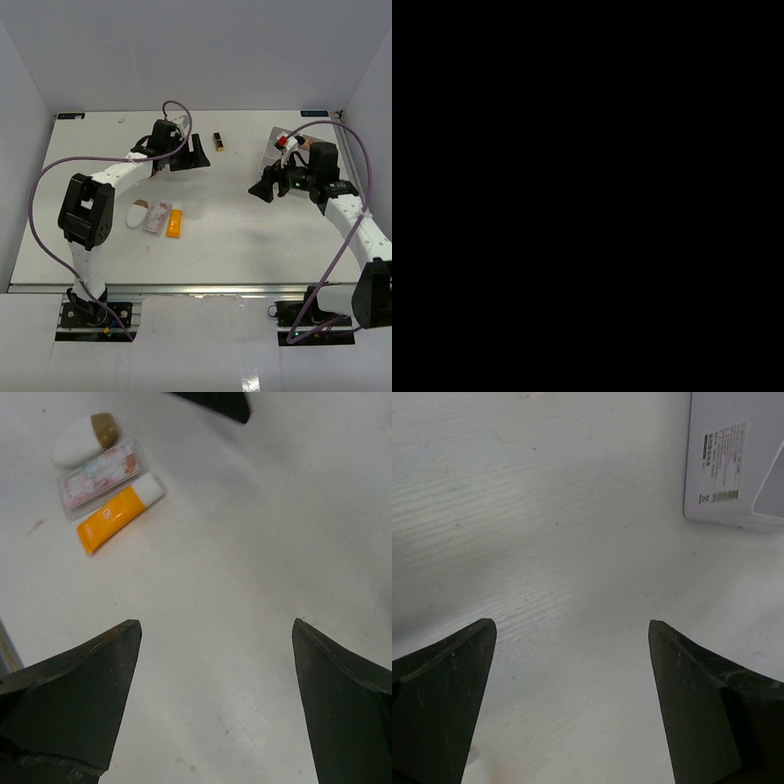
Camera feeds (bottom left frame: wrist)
**Question:** Compute the distance from the fingertips to the orange squeeze tube seen at 120,513. No need to be exact.
**Answer:** 28 cm

**Question:** Please report the distance between the fingertips and the flat pink packet seen at 99,474. No need to be exact.
**Answer:** 33 cm

